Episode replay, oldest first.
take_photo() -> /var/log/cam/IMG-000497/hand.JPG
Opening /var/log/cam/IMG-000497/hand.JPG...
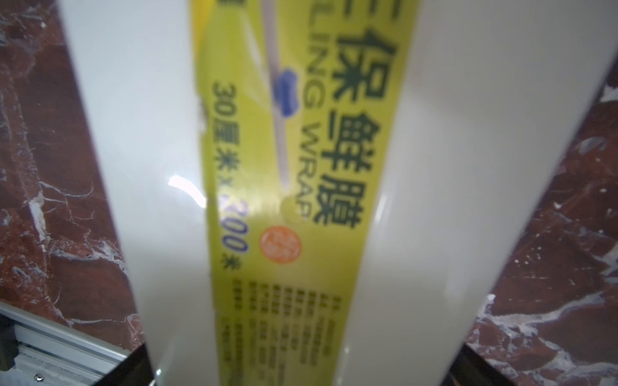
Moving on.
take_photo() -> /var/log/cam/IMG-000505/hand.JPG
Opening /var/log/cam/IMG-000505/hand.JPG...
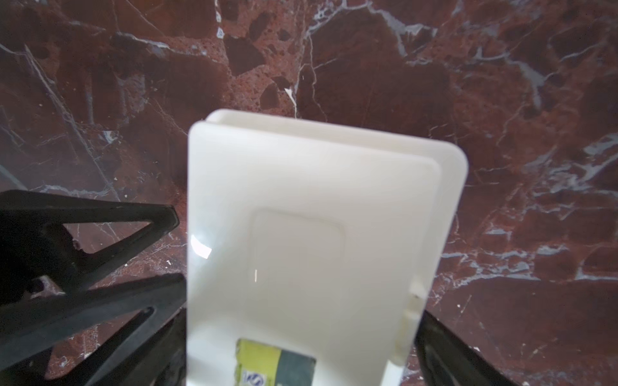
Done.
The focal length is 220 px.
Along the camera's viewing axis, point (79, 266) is 13.4 cm out.
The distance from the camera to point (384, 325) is 7.2 cm.
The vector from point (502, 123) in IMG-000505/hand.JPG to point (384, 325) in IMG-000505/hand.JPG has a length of 14.9 cm.
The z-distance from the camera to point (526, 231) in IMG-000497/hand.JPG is 13.0 cm.
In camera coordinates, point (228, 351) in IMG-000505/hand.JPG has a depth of 8.4 cm.
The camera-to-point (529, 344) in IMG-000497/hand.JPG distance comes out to 15.7 cm.
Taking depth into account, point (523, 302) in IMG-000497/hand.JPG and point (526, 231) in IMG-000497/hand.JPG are 5.2 cm apart.
